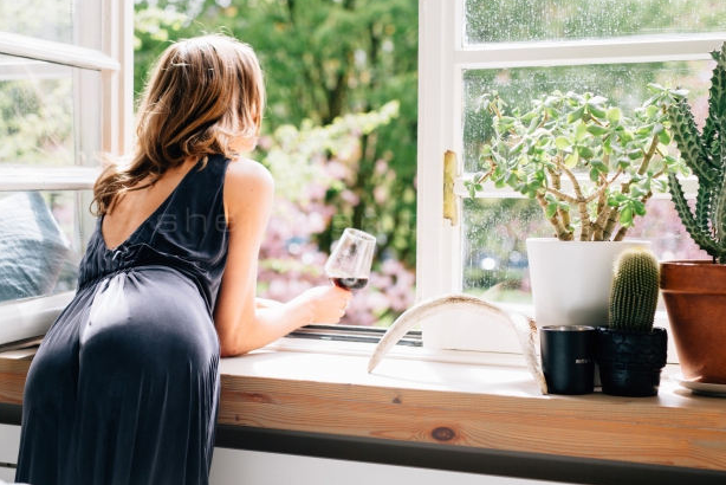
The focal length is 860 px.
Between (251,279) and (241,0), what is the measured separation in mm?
4666

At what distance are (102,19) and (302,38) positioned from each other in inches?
160

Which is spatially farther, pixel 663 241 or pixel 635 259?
pixel 663 241

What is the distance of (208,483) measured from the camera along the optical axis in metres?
1.63

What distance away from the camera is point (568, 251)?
1.59m

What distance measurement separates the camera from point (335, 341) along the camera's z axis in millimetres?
2050

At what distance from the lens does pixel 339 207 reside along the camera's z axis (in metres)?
5.98

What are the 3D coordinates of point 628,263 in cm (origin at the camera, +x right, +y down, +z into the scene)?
(45, 3, 147)

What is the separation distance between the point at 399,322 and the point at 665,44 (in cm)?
77

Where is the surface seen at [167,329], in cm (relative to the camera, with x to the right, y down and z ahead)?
(-34, 15, 149)

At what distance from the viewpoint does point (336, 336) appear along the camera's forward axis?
6.86 ft

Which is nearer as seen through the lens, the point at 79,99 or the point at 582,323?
the point at 582,323

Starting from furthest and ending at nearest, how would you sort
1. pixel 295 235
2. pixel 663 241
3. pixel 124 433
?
pixel 295 235, pixel 663 241, pixel 124 433

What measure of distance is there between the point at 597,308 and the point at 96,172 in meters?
1.22

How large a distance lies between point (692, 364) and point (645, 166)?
1.20 ft

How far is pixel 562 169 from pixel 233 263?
68 cm

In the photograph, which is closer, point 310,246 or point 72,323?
point 72,323

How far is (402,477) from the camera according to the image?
1.62 meters

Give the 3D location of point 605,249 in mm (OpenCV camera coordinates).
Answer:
(440, 12, 1579)

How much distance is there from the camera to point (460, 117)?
1.90m

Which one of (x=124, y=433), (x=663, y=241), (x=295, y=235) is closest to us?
(x=124, y=433)

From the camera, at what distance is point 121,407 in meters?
1.45

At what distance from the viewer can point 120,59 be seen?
211 centimetres
